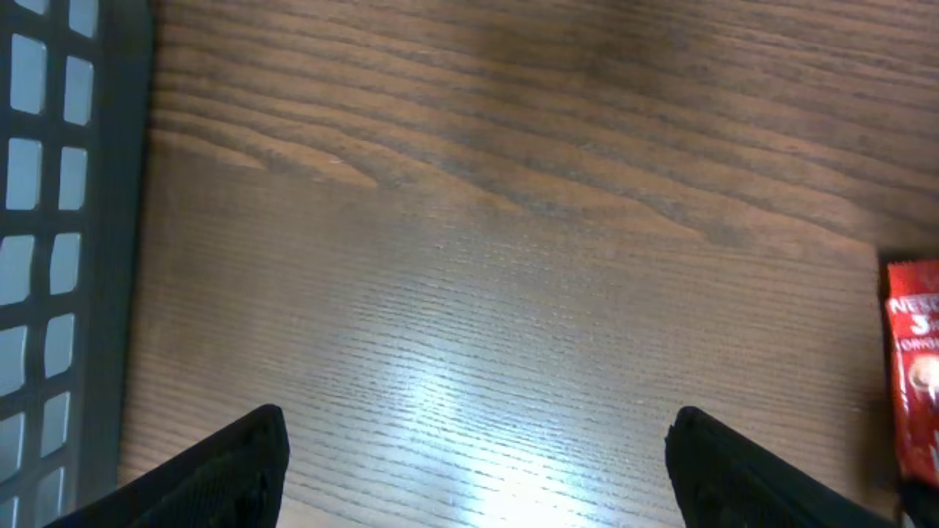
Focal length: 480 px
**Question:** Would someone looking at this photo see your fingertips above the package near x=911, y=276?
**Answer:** no

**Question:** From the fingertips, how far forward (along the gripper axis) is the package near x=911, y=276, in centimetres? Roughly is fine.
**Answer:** 12 centimeters

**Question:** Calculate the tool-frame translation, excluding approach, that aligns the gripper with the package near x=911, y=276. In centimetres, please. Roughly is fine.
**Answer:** right by 20 centimeters; down by 3 centimeters

